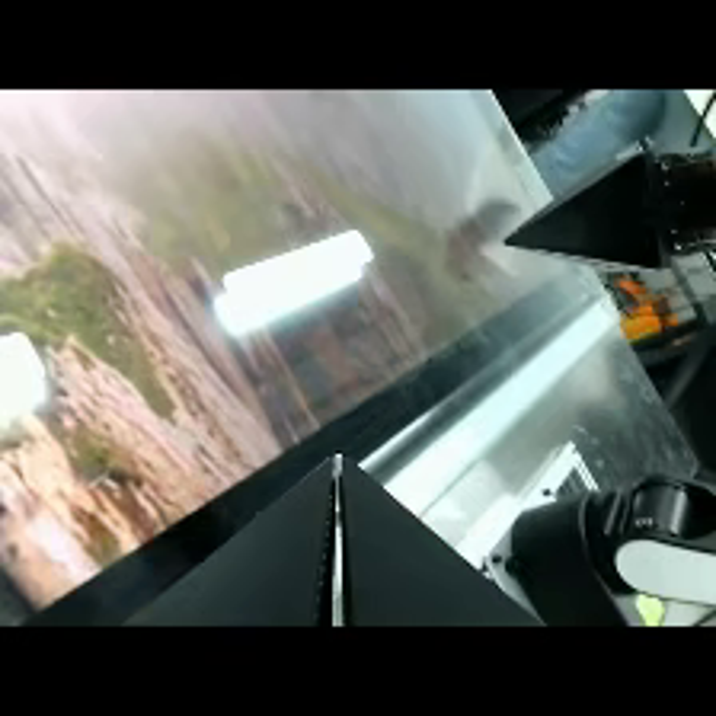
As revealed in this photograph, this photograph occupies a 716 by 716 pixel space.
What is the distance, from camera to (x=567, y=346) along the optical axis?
0.945 meters

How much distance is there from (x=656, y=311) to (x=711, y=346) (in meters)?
0.976

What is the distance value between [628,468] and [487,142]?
45.8cm

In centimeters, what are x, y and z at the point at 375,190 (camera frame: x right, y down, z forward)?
(4.3, -18.4, 78.3)

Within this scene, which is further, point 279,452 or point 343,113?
point 343,113

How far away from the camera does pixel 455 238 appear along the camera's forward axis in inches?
34.04

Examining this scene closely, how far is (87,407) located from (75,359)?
31 millimetres

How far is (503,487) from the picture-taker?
2.399 ft

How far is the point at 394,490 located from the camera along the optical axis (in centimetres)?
61.9

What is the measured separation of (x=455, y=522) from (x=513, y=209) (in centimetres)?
49.4

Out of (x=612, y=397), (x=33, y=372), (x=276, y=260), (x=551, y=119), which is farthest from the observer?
(x=551, y=119)

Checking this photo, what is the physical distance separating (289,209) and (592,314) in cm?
54.0

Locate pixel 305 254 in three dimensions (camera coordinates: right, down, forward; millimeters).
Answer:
(-25, -101, 665)

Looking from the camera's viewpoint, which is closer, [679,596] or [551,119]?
[679,596]

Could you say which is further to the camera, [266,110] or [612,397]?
[612,397]

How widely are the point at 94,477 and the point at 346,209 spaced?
1.274 feet

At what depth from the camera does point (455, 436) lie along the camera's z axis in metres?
0.706

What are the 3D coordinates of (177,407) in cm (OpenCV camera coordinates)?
(-10.4, 2.5, 51.2)

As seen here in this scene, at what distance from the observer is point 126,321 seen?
1.662 ft

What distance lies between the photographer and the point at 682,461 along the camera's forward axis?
1065 millimetres

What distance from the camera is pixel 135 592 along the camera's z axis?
44.6 cm

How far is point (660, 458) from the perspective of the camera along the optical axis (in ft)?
3.336

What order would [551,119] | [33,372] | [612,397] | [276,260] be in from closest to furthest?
[33,372] < [276,260] < [612,397] < [551,119]
